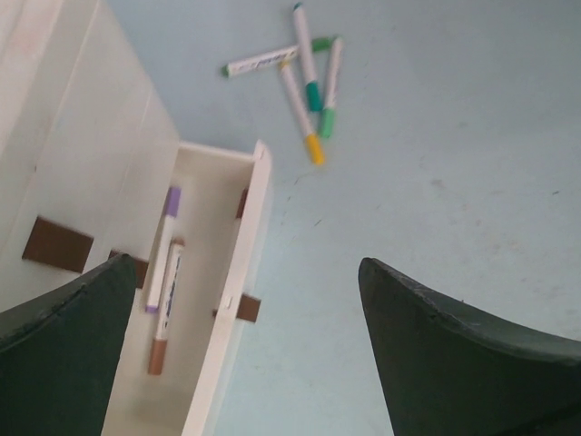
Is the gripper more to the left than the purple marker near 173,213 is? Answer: Nope.
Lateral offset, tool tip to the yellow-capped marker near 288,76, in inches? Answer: 1.8 in right.
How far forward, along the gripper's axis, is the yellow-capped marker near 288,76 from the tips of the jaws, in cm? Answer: About 30.6 cm.
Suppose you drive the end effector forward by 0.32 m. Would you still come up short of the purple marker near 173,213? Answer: Nope.
